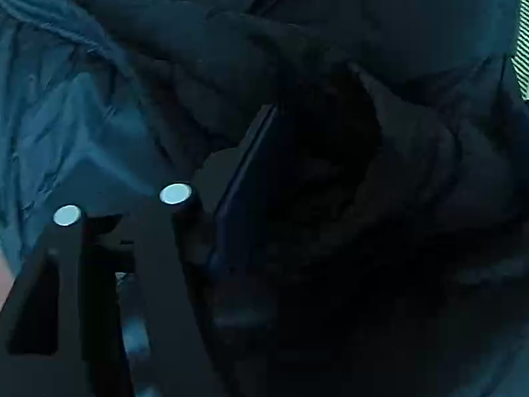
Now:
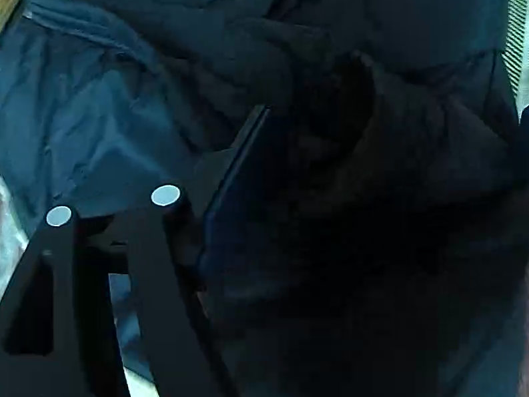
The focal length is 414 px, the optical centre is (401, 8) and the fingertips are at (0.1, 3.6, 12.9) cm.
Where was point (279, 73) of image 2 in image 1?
[266, 76]
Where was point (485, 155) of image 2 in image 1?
[495, 175]
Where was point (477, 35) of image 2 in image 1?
[486, 36]
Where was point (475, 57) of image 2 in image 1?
[482, 62]
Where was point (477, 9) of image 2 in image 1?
[486, 7]
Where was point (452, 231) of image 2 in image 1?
[460, 255]
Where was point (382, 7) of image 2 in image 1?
[380, 1]
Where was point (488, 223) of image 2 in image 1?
[497, 249]
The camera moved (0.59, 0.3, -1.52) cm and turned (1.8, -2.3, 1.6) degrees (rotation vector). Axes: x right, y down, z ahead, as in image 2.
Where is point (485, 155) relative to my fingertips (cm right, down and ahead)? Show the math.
In image 1: (495, 175)
Lens distortion: noticeable, but triangulation still works here
Corrected for the turn = (495, 175) rotated by (-1.8, 2.3, -1.6) degrees = (519, 189)
Disparity in x = 519 - 485 = 34 px
Pixels from centre = 519 - 401 = 118 px
Depth = (focal length × move right - pixels from centre × move ahead) / disparity = (414 × 0.59 - 118 × (-1.52)) / 34 = (244.26 - (-179.36)) / 34 = 423.62 / 34 = 12.5 cm
Right of the camera ≈ 2.7 cm
Down from the camera ≈ 4.7 cm
From the fingertips = (right, down, depth) - fingertips = (2.7, 4.7, 12.5) - (0.1, 3.6, 12.9) = (2.6, 1.1, -0.4) cm
Is that point where the fingertips would close? maybe
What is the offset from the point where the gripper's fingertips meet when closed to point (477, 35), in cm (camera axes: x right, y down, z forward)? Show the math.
In image 1: (486, 36)
Lens distortion: small
Corrected for the turn = (486, 36) rotated by (-1.8, 2.3, -1.6) degrees = (505, 47)
Disparity in x = 505 - 477 = 28 px
Pixels from centre = 505 - 401 = 104 px
Depth = (focal length × move right - pixels from centre × move ahead) / disparity = (414 × 0.59 - 104 × (-1.52)) / 28 = (244.26 - (-158.08)) / 28 = 402.34 / 28 = 14.4 cm
Right of the camera = (x - centre x) × depth / focal length = (477 - 401) × 14.4 / 414 = 2.6 cm
Down from the camera = (y - centre y) × depth / focal length = (35 - 8) × 14.4 / 414 = 0.9 cm
From the fingertips = (right, down, depth) - fingertips = (2.6, 0.9, 14.4) - (0.1, 3.6, 12.9) = (2.5, -2.7, 1.5) cm
Is that point where the fingertips would close? no
